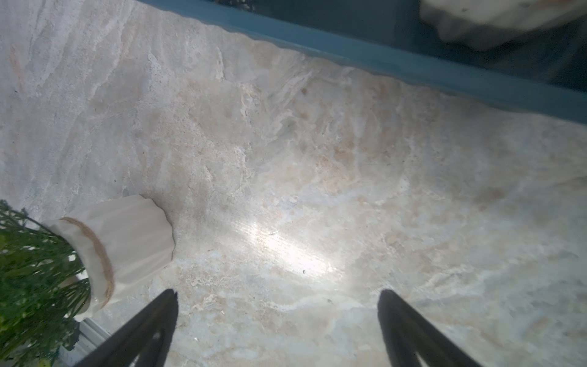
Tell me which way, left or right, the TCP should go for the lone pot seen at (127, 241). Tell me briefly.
Hmm, left.
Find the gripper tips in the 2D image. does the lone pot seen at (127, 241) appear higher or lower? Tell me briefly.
The lone pot seen at (127, 241) is higher in the 2D image.
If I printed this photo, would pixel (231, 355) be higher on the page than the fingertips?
No.
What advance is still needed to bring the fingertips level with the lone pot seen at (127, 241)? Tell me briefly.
Approx. 3 inches.
